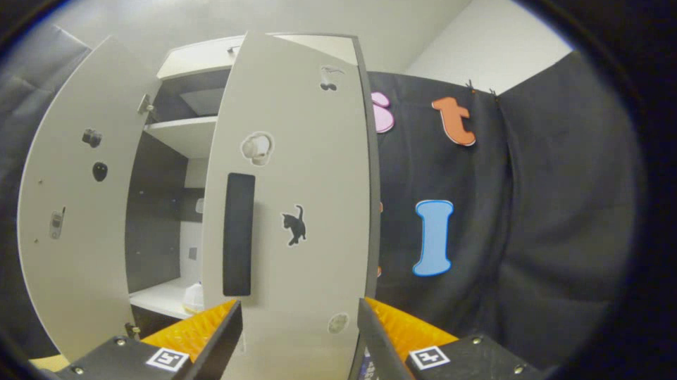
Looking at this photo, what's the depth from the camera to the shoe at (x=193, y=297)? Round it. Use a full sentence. Relative to the camera, the shoe at (x=193, y=297) sits at a depth of 32 cm.
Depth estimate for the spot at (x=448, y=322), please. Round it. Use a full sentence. The distance between the lens and the spot at (x=448, y=322) is 75 cm.
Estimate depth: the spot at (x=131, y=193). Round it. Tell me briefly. The depth of the spot at (x=131, y=193) is 35 cm.
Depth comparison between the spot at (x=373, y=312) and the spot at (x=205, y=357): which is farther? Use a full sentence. Out of the spot at (x=373, y=312) and the spot at (x=205, y=357), the one further from the camera is the spot at (x=373, y=312).
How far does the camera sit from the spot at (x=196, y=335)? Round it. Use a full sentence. Relative to the camera, the spot at (x=196, y=335) sits at a depth of 7 cm.
